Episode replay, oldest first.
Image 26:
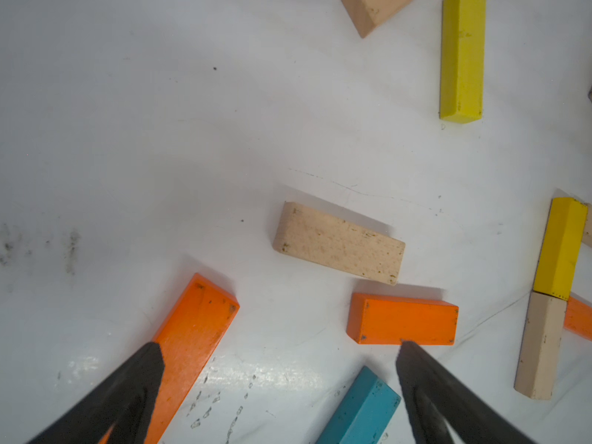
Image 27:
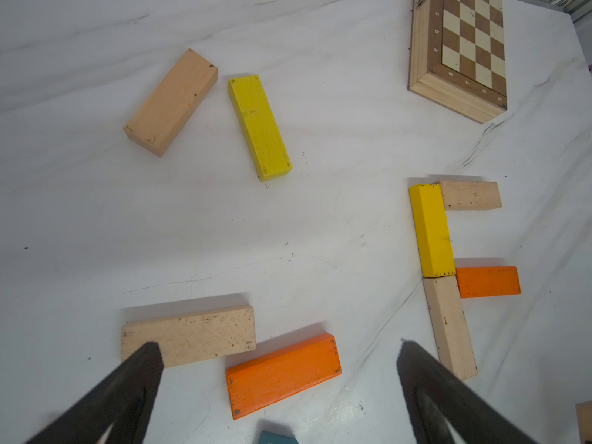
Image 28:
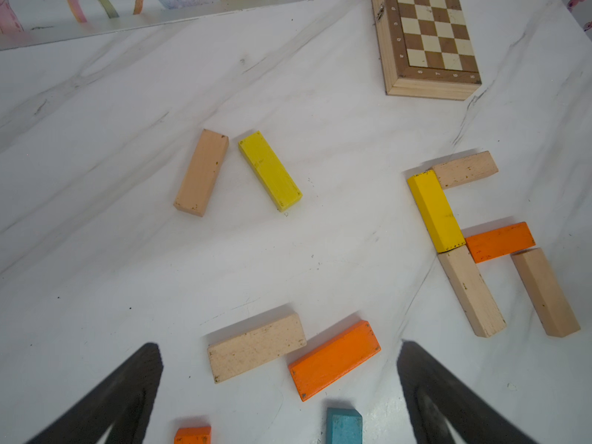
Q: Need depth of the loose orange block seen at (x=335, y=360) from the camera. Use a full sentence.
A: The distance from the camera to the loose orange block seen at (x=335, y=360) comes out to 24.2cm.
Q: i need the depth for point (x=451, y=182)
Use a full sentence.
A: The depth at point (x=451, y=182) is 31.3cm.
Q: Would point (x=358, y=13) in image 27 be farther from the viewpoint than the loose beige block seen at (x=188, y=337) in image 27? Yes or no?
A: yes
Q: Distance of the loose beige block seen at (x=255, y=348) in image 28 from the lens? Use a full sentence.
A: The loose beige block seen at (x=255, y=348) in image 28 appears at a camera distance of 23.0cm.
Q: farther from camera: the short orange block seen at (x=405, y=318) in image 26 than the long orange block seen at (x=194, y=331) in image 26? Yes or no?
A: yes
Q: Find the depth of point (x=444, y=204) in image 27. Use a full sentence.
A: The camera sees point (x=444, y=204) in image 27 at a depth of 27.5cm.
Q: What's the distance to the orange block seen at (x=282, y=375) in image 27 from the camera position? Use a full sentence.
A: Measured from the camera, the orange block seen at (x=282, y=375) in image 27 is 18.9cm away.
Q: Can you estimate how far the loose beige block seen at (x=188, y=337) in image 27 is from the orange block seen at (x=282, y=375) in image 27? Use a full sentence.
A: The segment joining the orange block seen at (x=282, y=375) in image 27 and the loose beige block seen at (x=188, y=337) in image 27 has a length of 7.4cm.
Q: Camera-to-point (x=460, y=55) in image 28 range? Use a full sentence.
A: Point (x=460, y=55) in image 28 sits 34.5cm from the camera.
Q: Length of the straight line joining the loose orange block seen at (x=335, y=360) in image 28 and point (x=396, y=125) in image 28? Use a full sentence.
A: The segment joining the loose orange block seen at (x=335, y=360) in image 28 and point (x=396, y=125) in image 28 has a length of 27.6cm.
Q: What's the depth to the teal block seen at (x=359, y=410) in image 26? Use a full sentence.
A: The distance from the camera to the teal block seen at (x=359, y=410) in image 26 comes out to 16.8cm.
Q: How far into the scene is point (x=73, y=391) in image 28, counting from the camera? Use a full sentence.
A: From where the picture was taken, point (x=73, y=391) in image 28 is about 20.8cm away.
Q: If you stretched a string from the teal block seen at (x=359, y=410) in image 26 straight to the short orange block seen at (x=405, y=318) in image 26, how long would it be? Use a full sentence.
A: The vector from the teal block seen at (x=359, y=410) in image 26 to the short orange block seen at (x=405, y=318) in image 26 has a length of 6.4cm.
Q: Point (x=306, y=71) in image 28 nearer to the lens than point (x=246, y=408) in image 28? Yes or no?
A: no
